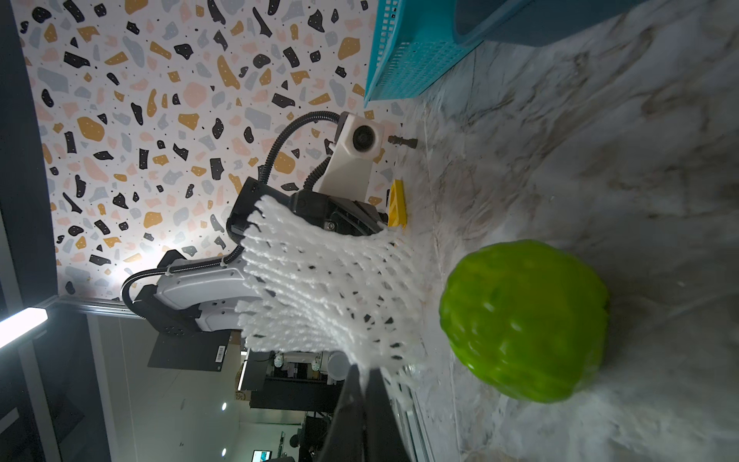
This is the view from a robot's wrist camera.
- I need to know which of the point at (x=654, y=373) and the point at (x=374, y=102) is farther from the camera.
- The point at (x=374, y=102) is the farther one.
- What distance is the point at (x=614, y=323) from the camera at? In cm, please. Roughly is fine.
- About 12 cm.
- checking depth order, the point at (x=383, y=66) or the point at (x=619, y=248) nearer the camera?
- That would be the point at (x=619, y=248).
